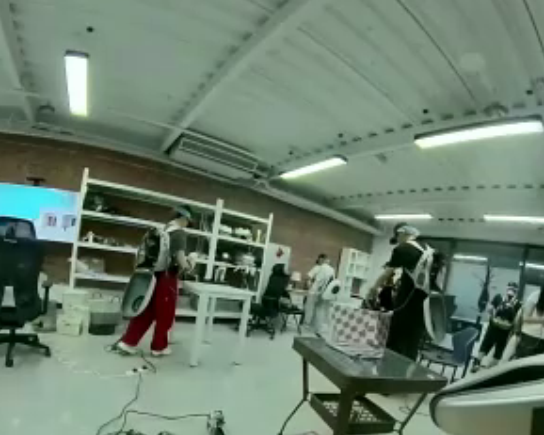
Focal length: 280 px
dist the point at x=496, y=230 to the point at x=63, y=234 (feet) ... 24.4
the point at x=63, y=234 z distance from camera (feet) ... 11.0
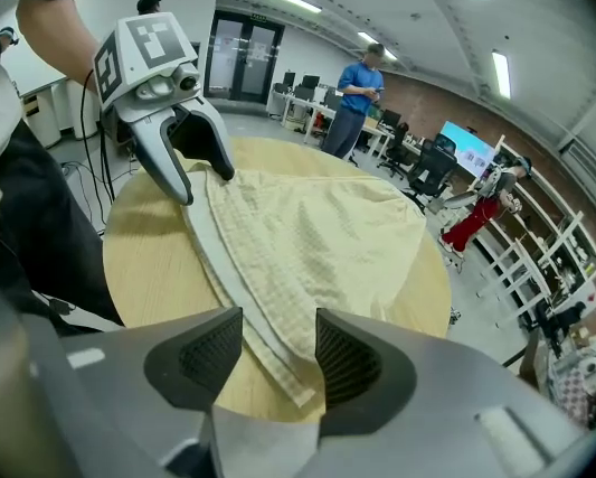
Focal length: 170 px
dist the point at x=351, y=88 to the point at x=412, y=94 (feet) ... 13.6
the point at x=186, y=161 z distance from camera (feet) ... 0.8
